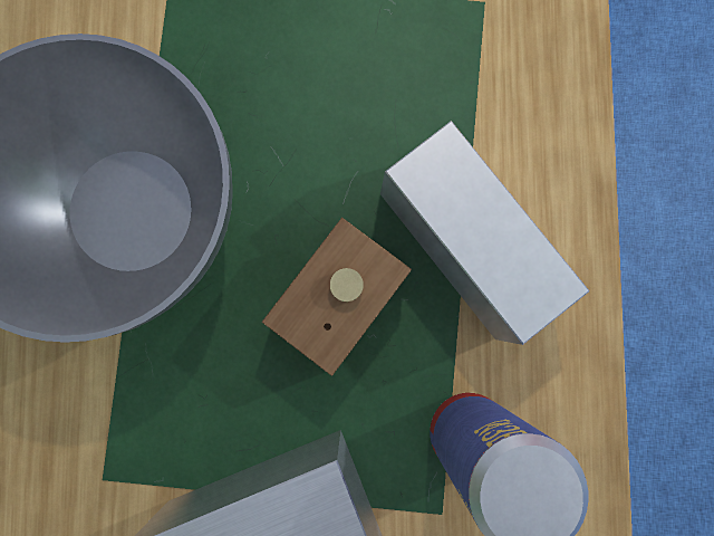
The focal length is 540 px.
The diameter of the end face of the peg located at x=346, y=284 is 20 mm.
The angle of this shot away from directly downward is 5°.
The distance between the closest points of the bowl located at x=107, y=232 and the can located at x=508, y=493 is 165 mm.
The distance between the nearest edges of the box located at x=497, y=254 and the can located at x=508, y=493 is 38 mm.
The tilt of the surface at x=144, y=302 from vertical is 32°.
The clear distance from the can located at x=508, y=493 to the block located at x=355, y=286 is 71 mm.
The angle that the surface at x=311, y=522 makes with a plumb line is 90°.
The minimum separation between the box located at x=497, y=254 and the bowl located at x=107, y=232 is 89 mm.
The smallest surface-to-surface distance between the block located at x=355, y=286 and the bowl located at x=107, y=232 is 44 mm.
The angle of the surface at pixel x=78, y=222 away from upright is 90°.
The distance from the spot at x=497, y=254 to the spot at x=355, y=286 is 85 mm.
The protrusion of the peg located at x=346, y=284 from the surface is 8 mm.
